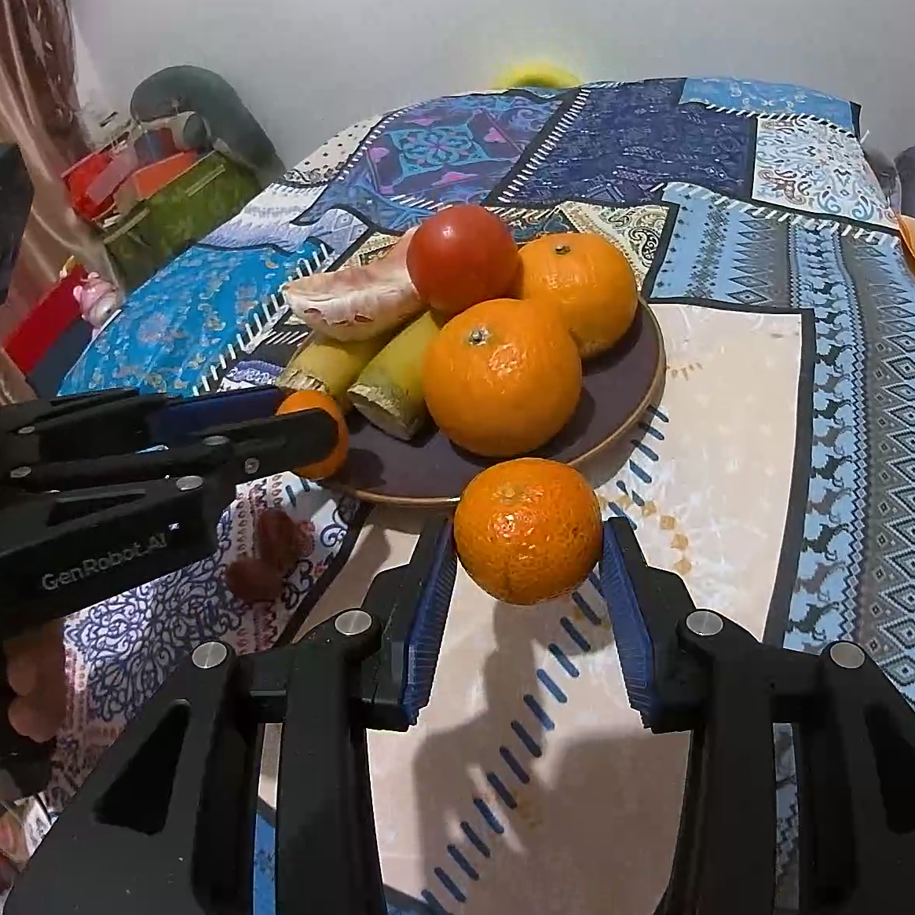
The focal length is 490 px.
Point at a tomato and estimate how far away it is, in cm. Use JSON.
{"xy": [460, 257], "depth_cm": 18.8}
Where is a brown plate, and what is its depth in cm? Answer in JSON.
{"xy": [386, 470], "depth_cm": 19.8}
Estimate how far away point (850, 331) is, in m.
0.202
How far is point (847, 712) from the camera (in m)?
0.049
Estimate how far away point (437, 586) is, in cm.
9.3
